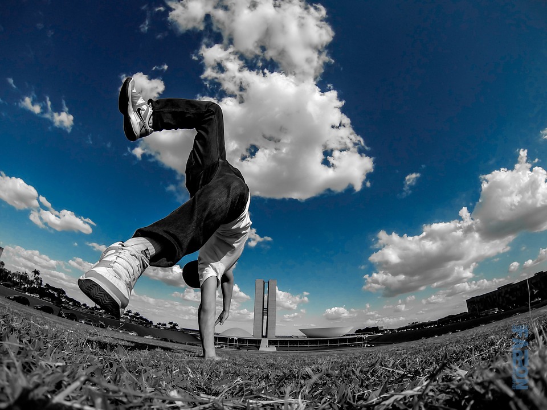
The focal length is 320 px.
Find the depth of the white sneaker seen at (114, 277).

From where the picture was taken, the white sneaker seen at (114, 277) is about 119.5 centimetres away.

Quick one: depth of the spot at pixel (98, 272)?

Measured from the camera, the spot at pixel (98, 272) is 116.6 centimetres away.

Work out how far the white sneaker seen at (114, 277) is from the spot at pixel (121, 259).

A string stretched from the white sneaker seen at (114, 277) to the spot at pixel (121, 259) would measure 6.9 centimetres.

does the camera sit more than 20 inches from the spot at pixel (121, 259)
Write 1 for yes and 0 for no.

1

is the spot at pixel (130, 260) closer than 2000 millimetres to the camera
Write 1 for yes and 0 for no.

1

